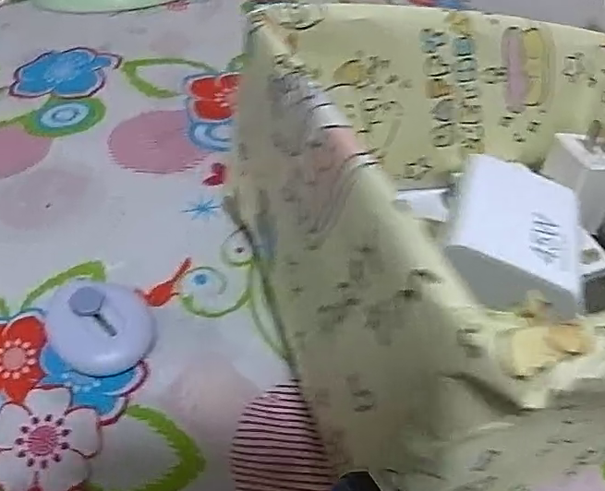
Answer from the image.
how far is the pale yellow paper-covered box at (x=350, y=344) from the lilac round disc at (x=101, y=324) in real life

~10 cm

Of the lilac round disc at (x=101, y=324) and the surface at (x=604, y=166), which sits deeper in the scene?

the surface at (x=604, y=166)

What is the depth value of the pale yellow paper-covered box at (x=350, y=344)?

~13 cm

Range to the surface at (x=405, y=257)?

~11 cm

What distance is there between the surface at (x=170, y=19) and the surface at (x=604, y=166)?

~34 cm

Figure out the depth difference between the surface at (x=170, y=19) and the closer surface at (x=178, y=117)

~11 cm

